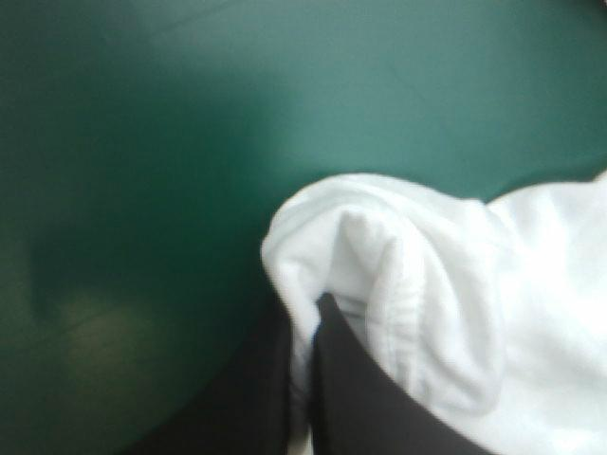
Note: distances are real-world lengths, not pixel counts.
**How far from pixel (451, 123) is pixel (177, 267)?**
It comes to 7.5 centimeters.

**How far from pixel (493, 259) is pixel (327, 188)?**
It comes to 4.6 centimeters.

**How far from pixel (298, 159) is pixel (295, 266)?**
It comes to 2.5 centimeters.

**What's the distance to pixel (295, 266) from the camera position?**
Roughly 10.8 centimeters from the viewpoint.

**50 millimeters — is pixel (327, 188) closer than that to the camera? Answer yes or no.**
no

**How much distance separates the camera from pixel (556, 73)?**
Close to 11.4 centimeters.

